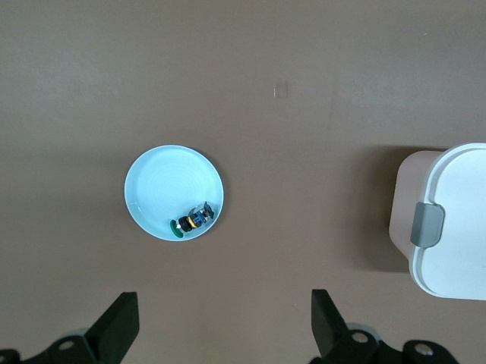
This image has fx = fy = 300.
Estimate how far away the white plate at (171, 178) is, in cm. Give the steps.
Real size ≈ 18.3 cm
Opposite edges: (124, 193), (222, 193)
Apparent size = 222 - 124 = 98 px
Distance = focal length * real size / apparent size = 300 * 18.3 / 98 = 56.0 cm
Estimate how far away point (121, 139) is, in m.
0.543
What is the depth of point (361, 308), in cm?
61.2
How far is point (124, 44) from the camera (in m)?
0.509
